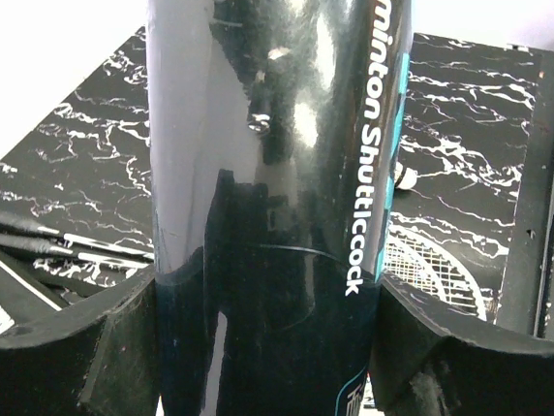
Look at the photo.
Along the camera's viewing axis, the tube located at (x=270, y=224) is 8 cm out.
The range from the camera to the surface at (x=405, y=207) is 46 cm.
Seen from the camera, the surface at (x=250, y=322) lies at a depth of 8 cm.
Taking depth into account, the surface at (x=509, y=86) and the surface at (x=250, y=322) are 63 cm apart.
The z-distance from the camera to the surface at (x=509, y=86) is 57 cm.
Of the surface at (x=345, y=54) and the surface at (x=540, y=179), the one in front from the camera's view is the surface at (x=345, y=54).
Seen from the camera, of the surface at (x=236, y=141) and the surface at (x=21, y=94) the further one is the surface at (x=21, y=94).
